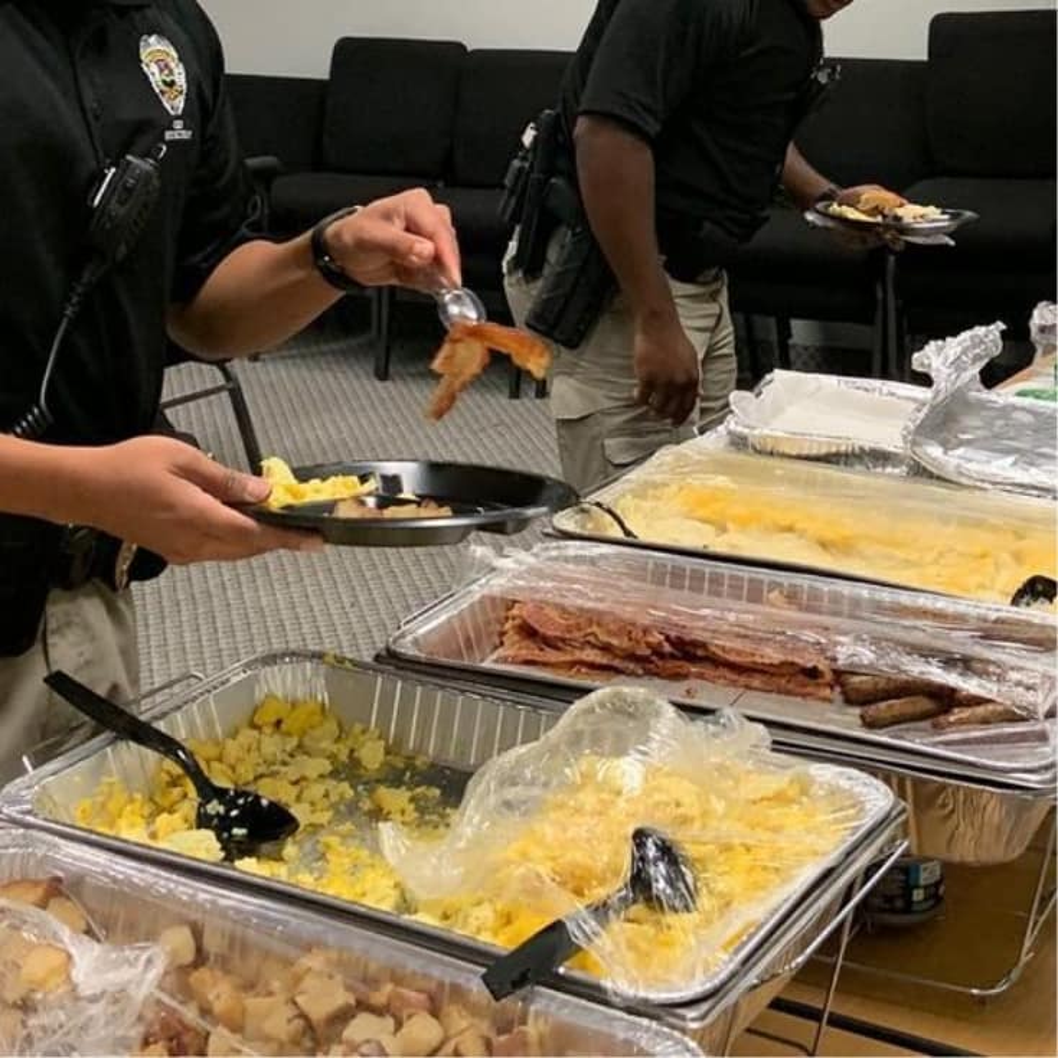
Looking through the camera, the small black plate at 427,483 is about six feet away.
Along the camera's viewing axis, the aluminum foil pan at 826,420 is nine feet out.
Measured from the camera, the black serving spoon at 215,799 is six feet away.
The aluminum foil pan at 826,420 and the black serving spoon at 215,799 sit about four feet from each other.
